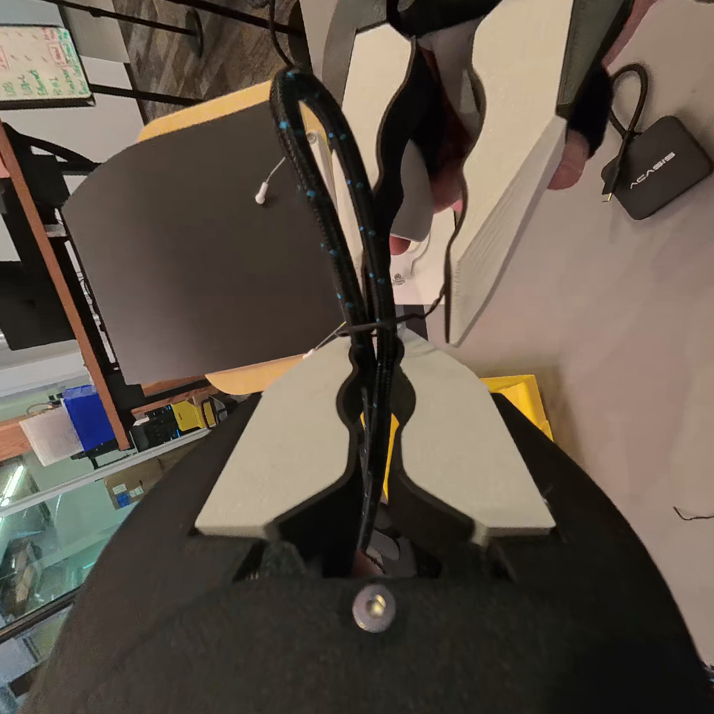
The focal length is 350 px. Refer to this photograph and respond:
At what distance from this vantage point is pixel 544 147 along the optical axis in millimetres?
90

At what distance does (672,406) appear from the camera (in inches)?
13.25

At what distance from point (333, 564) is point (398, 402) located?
5.3cm

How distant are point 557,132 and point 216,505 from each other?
118 millimetres

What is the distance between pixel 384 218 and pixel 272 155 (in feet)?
1.19

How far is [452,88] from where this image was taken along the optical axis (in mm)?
137

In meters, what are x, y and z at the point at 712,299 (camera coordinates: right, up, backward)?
(0.311, 0.051, -0.292)

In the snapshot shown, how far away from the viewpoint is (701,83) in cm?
26.4

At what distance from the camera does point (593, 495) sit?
0.07 m

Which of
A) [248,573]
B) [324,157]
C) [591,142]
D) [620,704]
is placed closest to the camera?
[620,704]

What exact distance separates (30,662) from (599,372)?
486.6 cm

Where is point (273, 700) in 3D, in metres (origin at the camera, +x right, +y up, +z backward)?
(-0.010, -0.040, -0.041)

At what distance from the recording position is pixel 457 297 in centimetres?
10.1

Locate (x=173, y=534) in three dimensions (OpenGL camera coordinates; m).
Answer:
(-0.032, -0.031, -0.063)

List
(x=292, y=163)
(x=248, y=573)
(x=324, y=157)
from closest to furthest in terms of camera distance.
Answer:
1. (x=248, y=573)
2. (x=292, y=163)
3. (x=324, y=157)

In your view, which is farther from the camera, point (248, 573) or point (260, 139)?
point (260, 139)

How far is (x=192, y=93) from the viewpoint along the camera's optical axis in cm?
286.3

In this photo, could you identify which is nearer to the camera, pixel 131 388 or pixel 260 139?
pixel 260 139

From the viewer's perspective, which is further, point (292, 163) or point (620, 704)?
point (292, 163)

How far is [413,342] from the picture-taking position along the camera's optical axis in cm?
11.4

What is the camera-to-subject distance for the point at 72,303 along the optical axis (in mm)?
1280

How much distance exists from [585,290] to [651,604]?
39.8 centimetres

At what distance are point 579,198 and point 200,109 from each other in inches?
16.86
